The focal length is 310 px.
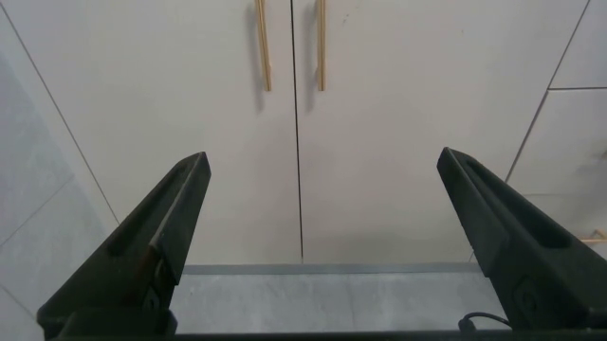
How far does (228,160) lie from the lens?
56.2 cm

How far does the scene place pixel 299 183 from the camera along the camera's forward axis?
0.594 meters

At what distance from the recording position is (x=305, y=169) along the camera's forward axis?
1.879 feet

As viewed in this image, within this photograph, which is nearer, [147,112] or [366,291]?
[147,112]

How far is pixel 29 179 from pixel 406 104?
624mm

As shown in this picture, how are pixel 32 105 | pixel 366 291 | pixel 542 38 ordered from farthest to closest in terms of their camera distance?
pixel 366 291 → pixel 32 105 → pixel 542 38

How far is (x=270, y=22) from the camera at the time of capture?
1.391 feet

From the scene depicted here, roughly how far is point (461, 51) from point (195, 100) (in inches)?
16.05

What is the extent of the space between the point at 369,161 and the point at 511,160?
26.0cm

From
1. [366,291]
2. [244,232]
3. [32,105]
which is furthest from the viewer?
[366,291]

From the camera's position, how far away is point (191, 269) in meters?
0.818

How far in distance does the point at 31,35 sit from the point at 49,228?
1.037 ft

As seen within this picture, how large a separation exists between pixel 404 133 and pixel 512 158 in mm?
213

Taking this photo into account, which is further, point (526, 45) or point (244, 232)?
point (244, 232)

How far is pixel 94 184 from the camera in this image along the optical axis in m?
0.598

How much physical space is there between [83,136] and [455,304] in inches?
35.08

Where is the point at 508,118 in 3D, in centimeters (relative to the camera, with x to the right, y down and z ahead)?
(34.4, -9.2, 50.7)

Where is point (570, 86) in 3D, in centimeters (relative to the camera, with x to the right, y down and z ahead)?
(41.8, -13.6, 47.4)

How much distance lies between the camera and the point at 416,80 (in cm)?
47.1

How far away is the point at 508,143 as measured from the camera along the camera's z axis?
21.09 inches

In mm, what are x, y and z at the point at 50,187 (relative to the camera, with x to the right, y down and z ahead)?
(-440, 23, 539)

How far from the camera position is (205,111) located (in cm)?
50.5

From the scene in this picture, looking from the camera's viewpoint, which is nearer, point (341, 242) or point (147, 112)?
point (147, 112)
